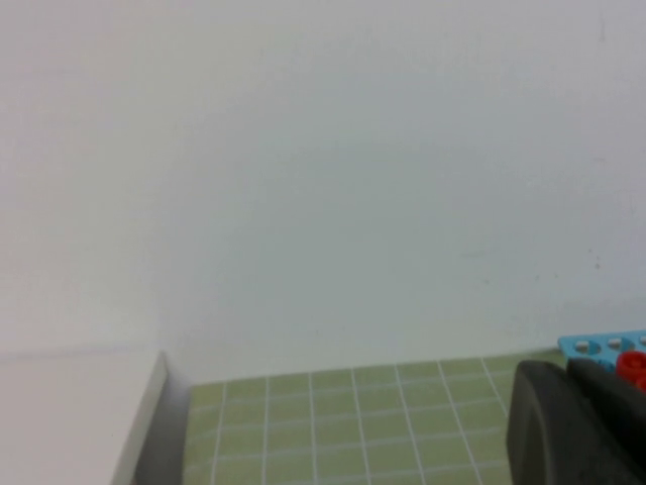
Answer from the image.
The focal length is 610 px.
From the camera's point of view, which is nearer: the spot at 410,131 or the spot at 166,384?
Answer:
the spot at 410,131
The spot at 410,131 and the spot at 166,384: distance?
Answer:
around 41.1 centimetres
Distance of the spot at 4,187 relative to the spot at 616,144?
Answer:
around 62.0 centimetres
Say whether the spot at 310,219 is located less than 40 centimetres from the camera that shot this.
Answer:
no
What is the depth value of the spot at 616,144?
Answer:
around 63.1 centimetres
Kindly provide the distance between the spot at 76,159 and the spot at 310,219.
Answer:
around 24.1 centimetres
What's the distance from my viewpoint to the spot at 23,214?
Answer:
around 63.6 centimetres
